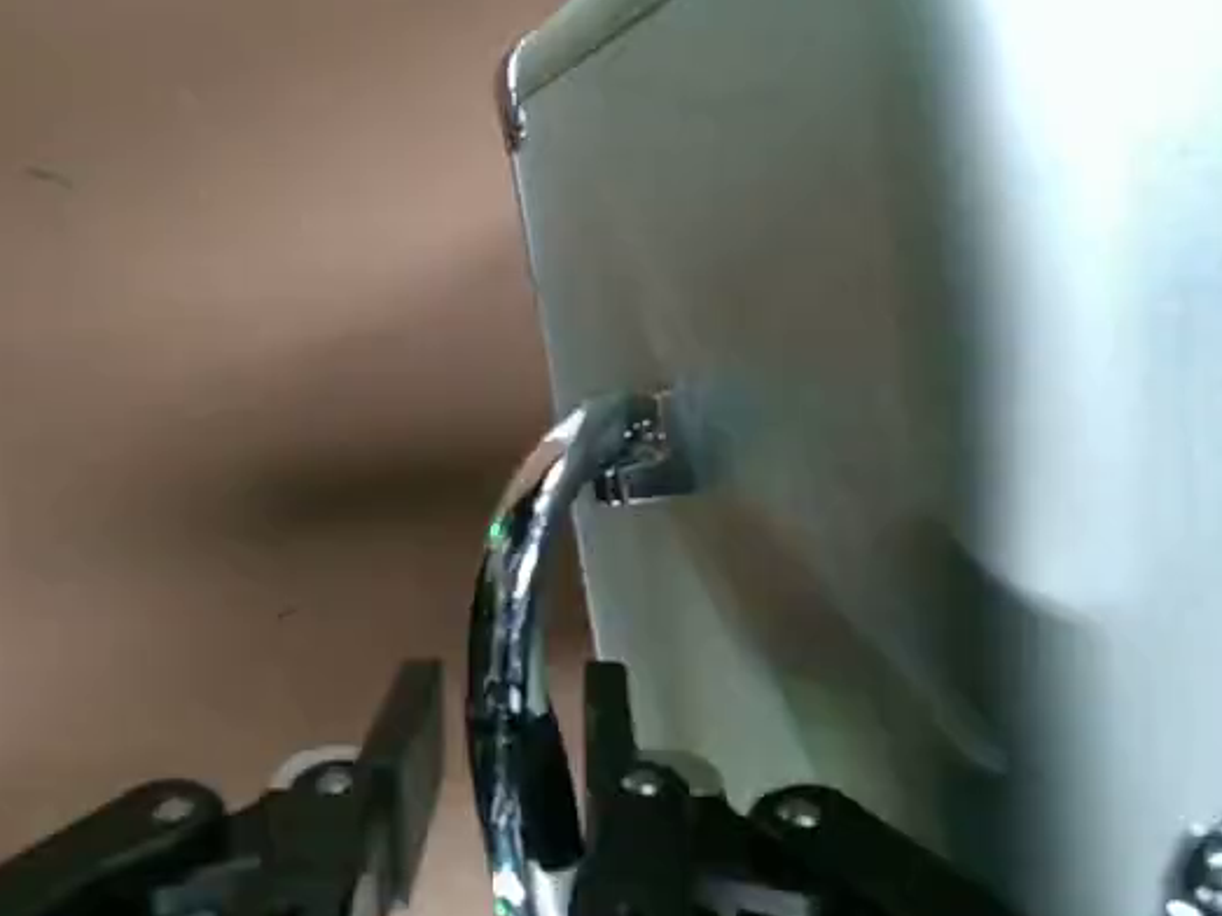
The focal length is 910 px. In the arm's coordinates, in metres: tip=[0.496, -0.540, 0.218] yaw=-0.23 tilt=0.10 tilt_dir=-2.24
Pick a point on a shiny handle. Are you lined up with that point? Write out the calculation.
Shiny handle: at (503, 641)
Where the gripper would land: (514, 711)
Gap right in the picture ≈ -0.001 m
Gap up in the picture ≈ 0.017 m
Picture right, in the arm's axes = (cos(yaw), sin(yaw)) = (cos(-0.23), sin(-0.23)) = (0.974, -0.228)
Picture up, in the arm's axes = (-sin(yaw), cos(yaw)) = (0.228, 0.974)
Move = gap right * picture right + gap up * picture up = -0.001 * (0.974, -0.228) + 0.017 * (0.228, 0.974) = (0.003, 0.017) m
Target = tip + move = (0.496, -0.540) + (0.003, 0.017) = (0.499, -0.523) m
Length of the move = sqrt(0.003^2 + 0.017^2) = 0.017 m
Lined up (within 0.02 m)? 0.017 < 0.02, so yes
